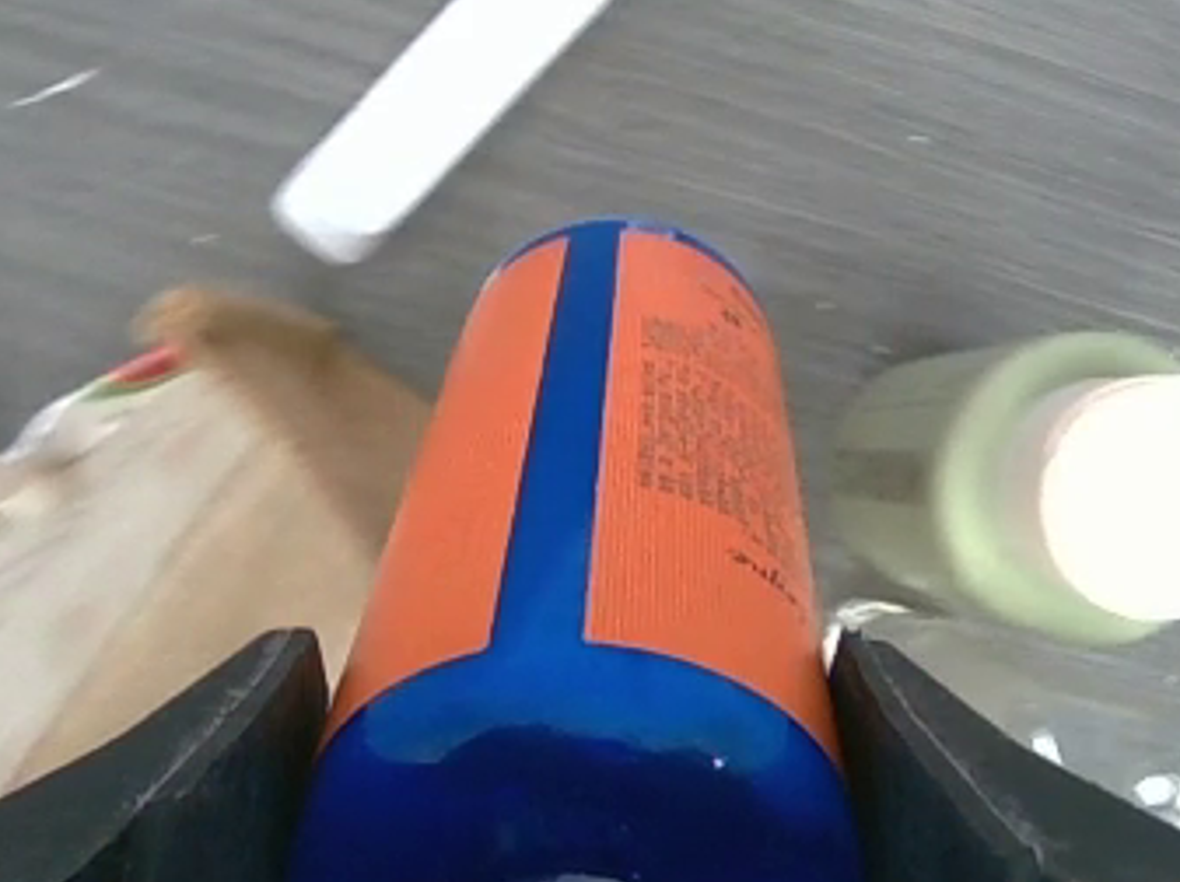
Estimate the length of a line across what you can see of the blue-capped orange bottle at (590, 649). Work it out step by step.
True size ≈ 4.5 cm
Edges: (358, 631), (822, 667)
Size in the image = √((822 − 358)² + (667 − 631)²) = 465 px
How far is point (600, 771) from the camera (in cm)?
11.3
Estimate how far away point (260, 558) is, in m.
0.27
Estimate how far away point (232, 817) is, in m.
0.11
